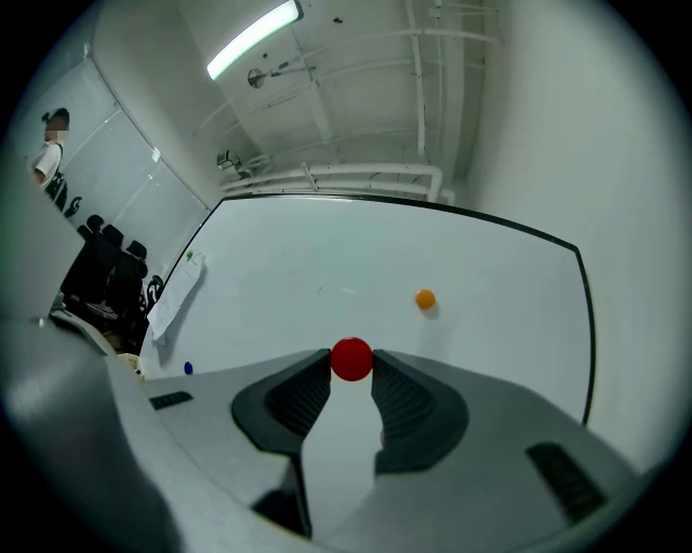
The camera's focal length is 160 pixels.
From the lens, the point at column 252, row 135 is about 214.6 cm away.
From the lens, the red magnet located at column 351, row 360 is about 10.6 cm away.
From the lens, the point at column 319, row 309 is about 26.0 cm away.
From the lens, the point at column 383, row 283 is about 25.9 cm away.
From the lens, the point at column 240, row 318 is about 28.1 cm away.
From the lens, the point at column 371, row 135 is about 172.0 cm away.
